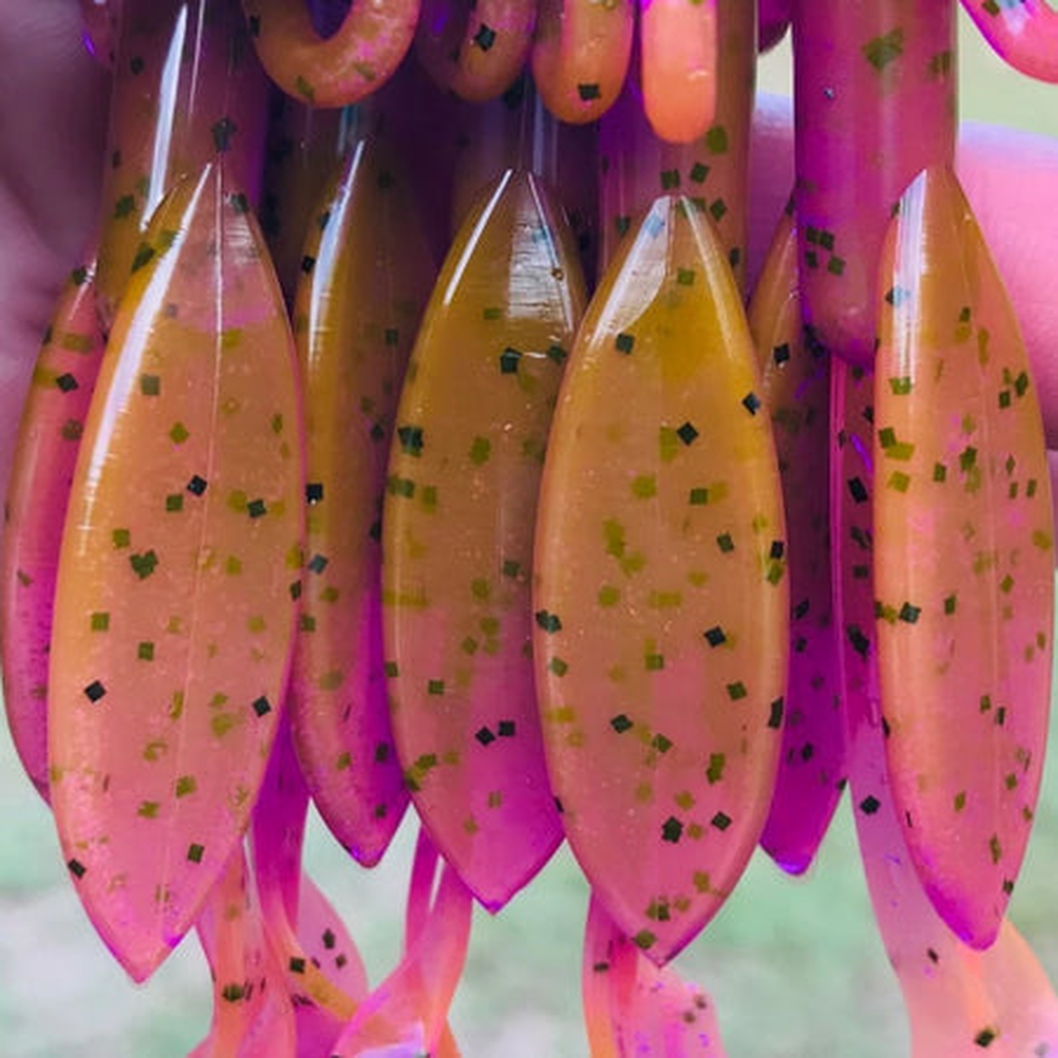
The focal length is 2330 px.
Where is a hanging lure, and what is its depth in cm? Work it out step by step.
Position in the image: (175, 574)
Opposite edges: (139, 976), (217, 165)
Span in pixels = √((217 − 139)² + (976 − 165)²) = 815 px
Physical span ≈ 3.4 cm
Distance from the camera = focal length × physical span ÷ span in pixels = 2330 × 3.4 ÷ 815 = 9.7 cm
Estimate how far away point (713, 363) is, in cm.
9.6
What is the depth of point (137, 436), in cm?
9.6
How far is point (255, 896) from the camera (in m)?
0.108
